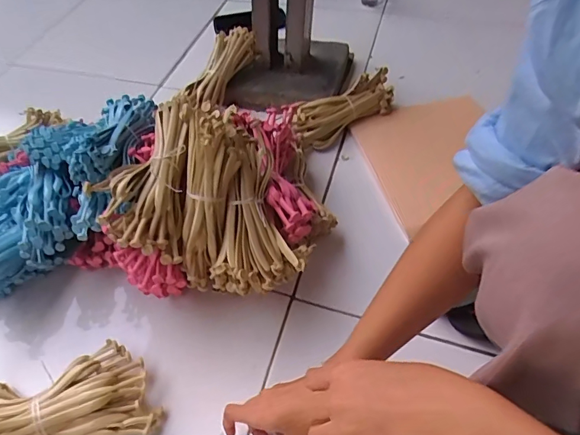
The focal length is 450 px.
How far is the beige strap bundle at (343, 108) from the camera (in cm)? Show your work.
Edge pixels: (294, 134), (393, 89)
True size ≈ 19.3 cm
Size in the image = √((393 - 294)² + (134 - 89)²) = 109 px
Depth = focal length × true size / size in the image = 450 × 19.3 / 109 = 79.7 cm
